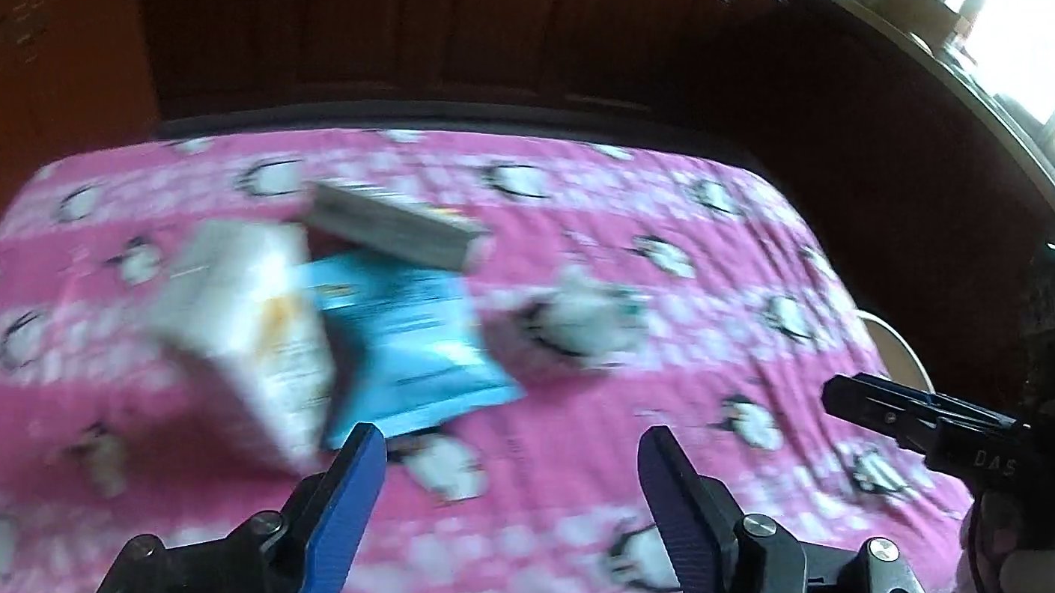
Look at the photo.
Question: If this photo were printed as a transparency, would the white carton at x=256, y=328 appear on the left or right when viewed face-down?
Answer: right

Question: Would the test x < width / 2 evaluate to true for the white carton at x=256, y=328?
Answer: yes

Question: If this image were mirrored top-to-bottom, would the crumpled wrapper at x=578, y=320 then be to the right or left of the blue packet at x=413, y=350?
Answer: right

